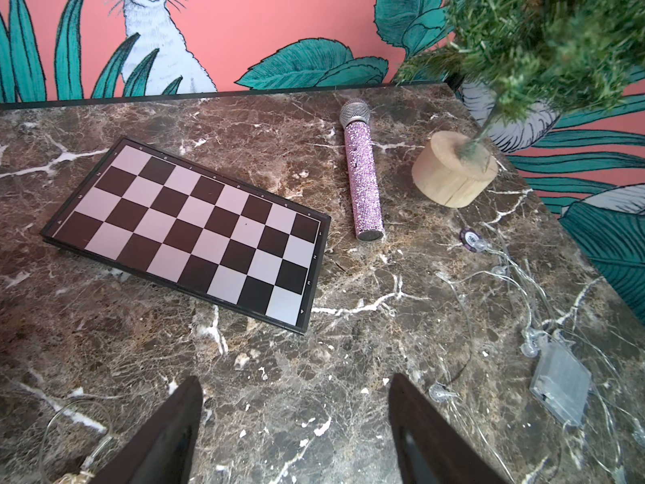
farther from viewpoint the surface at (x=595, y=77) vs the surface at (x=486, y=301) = surface at (x=486, y=301)
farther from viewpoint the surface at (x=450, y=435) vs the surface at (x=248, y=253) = surface at (x=248, y=253)
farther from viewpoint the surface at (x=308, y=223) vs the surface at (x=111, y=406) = surface at (x=308, y=223)
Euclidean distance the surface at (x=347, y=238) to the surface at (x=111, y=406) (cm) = 30.8
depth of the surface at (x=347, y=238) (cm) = 38.6
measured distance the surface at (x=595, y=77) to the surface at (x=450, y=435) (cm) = 31.3
